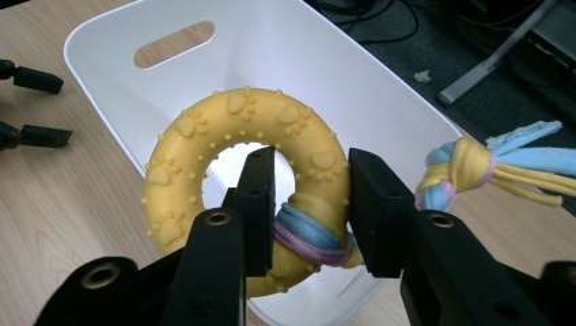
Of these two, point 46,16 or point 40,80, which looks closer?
point 40,80

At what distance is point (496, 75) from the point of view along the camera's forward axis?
1.430 metres

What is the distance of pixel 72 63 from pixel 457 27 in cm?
183.3

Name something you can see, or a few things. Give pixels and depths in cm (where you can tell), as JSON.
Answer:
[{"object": "white bin", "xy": [408, 102], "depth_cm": 22.8}, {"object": "yellow ring toy", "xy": [204, 156]}]

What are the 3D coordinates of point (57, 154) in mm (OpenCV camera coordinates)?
(-245, -9, 313)

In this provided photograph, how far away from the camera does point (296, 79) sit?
31.6 cm

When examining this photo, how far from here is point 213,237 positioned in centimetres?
6.4

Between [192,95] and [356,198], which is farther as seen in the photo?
[192,95]

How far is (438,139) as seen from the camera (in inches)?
8.73

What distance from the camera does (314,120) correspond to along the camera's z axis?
0.318 ft

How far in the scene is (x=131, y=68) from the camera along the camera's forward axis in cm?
25.8

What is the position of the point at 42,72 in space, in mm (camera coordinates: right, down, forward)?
(-272, -100, 325)

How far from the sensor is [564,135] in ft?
4.316

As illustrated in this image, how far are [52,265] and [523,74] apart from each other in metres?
1.916

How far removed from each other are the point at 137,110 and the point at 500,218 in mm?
422

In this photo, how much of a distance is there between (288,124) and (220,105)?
0.023 metres

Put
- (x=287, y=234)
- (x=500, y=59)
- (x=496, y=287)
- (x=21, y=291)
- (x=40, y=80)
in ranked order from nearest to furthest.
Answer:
(x=496, y=287) < (x=287, y=234) < (x=21, y=291) < (x=40, y=80) < (x=500, y=59)

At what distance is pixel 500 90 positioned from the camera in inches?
54.53
